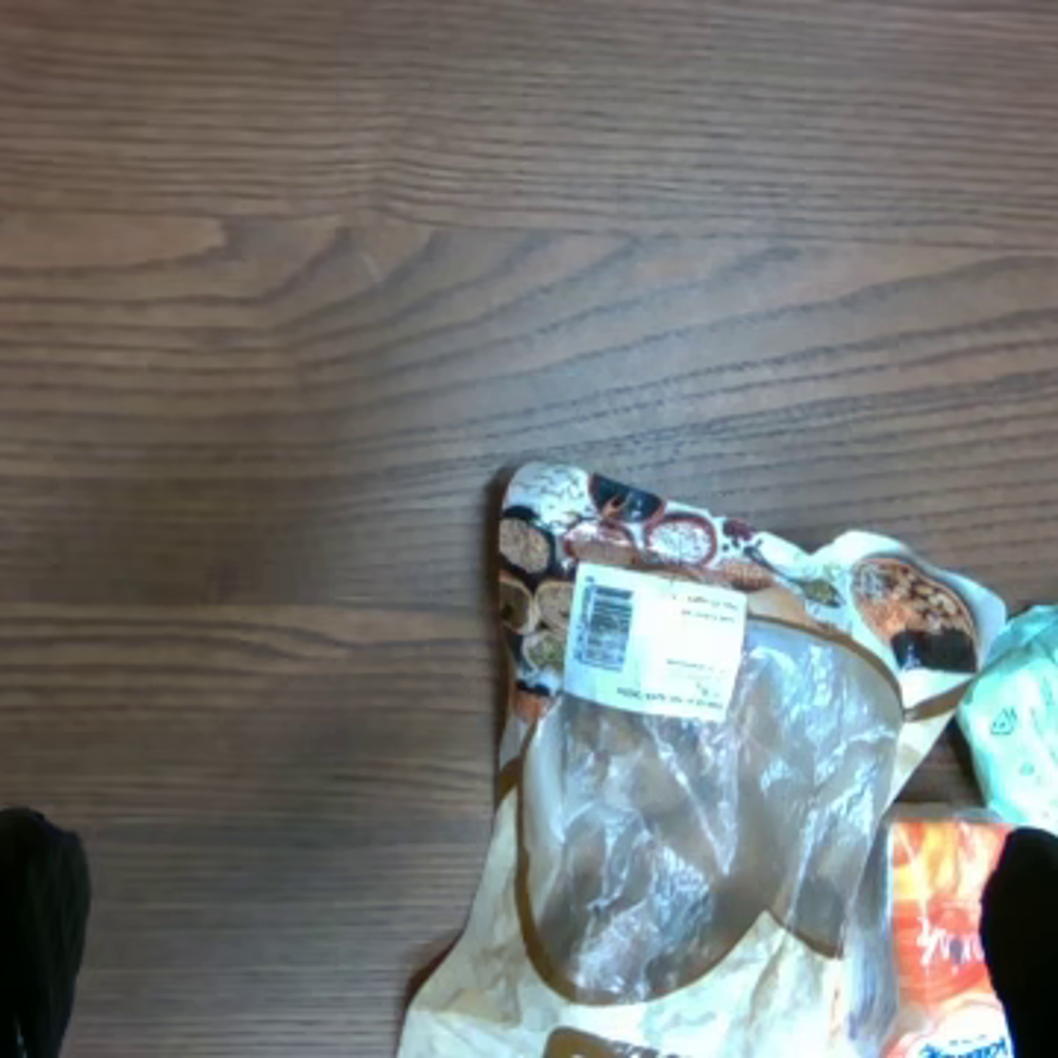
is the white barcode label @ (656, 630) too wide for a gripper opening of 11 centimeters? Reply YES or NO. NO
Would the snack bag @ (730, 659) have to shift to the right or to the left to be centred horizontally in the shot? left
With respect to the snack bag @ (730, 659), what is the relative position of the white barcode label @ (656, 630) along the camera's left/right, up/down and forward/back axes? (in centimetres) left by 2.1, up by 0.8 and forward by 0.0
